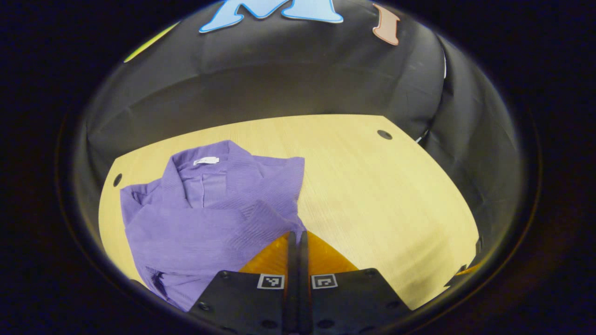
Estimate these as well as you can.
Q: Based on this photo, what's the distance between the table at column 372, row 195 and pixel column 389, row 133?
A: Best guess: 31.2 cm.
Q: How far away from the viewer does the table at column 372, row 195 sit?
A: That's 24.8 cm.
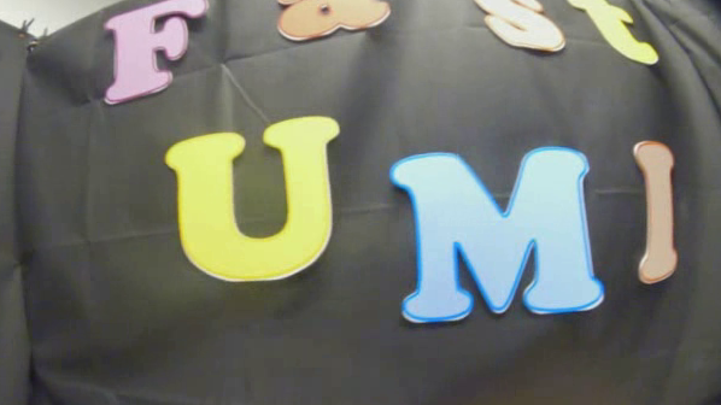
Q: Based on this photo, what's the distance between pixel column 394, row 182 and pixel column 31, row 41?
A: Best guess: 150.1 cm.
Q: How far away from the viewer does pixel column 527, row 381 sit?
A: That's 63.7 cm.
